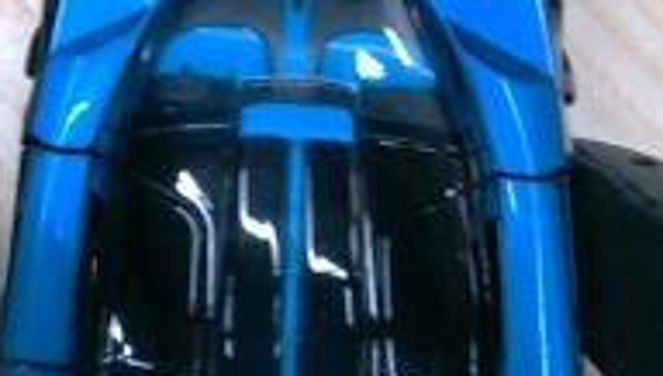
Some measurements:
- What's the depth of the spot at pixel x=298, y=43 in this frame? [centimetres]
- Relative to the camera, the spot at pixel x=298, y=43 sits at a depth of 8.0 centimetres.
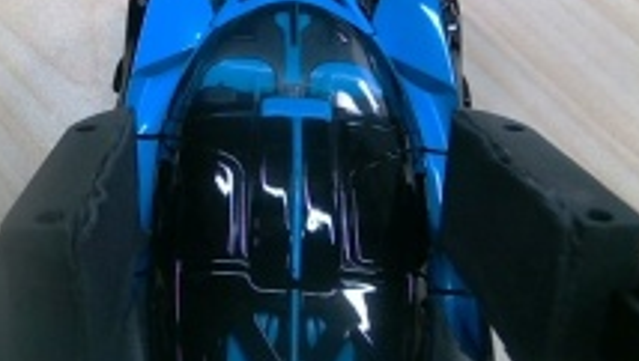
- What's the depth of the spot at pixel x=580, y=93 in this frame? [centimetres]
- Relative to the camera, the spot at pixel x=580, y=93 sits at a depth of 15.4 centimetres.
